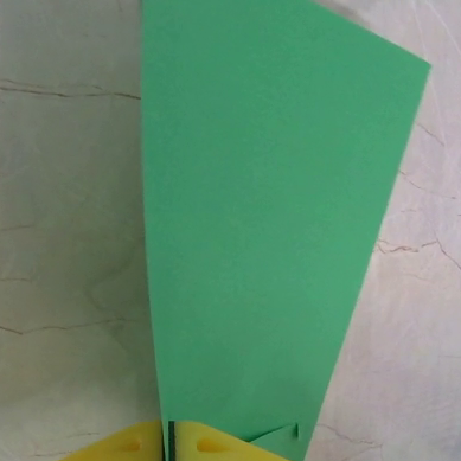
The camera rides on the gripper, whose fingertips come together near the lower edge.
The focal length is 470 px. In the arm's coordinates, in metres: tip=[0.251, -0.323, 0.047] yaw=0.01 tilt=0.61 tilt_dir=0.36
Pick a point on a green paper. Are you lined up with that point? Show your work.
Green paper: pixel (280, 107)
Spot straight below the gripper: (105, 387)
Offset right in the picture: about 0.057 m
Offset up in the picture: about 0.068 m
Picture right, in the arm's axes = (cos(yaw), sin(yaw)) = (cos(0.01), sin(0.01)) = (1.000, 0.010)
Picture up, in the arm's axes = (-sin(yaw), cos(yaw)) = (-0.010, 1.000)
Move = offset right * picture right + offset up * picture up = 0.057 * (1.000, 0.010) + 0.068 * (-0.010, 1.000) = (0.056, 0.069) m
Target = tip + move = (0.251, -0.323) + (0.056, 0.069) = (0.307, -0.254) m
Length of the move = sqrt(0.056^2 + 0.069^2) = 0.089 m
Lined up (within 0.02 m)? 0.089 >= 0.02, so no
